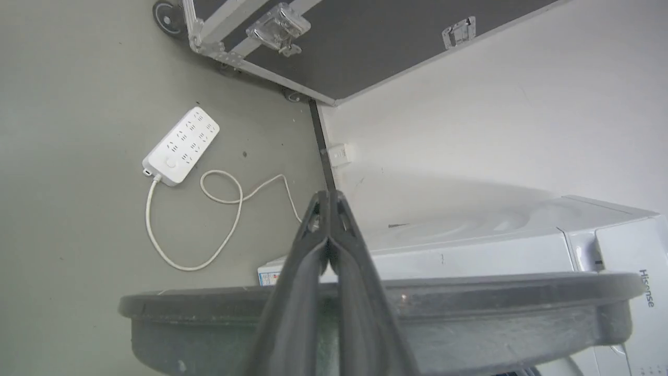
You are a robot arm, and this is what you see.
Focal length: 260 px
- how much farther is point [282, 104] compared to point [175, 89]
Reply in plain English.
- Roughly 39.6 centimetres.
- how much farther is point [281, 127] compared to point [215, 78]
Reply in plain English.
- Roughly 21.9 centimetres.
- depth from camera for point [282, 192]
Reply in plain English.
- About 95.3 centimetres from the camera.
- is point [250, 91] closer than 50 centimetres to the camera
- nope
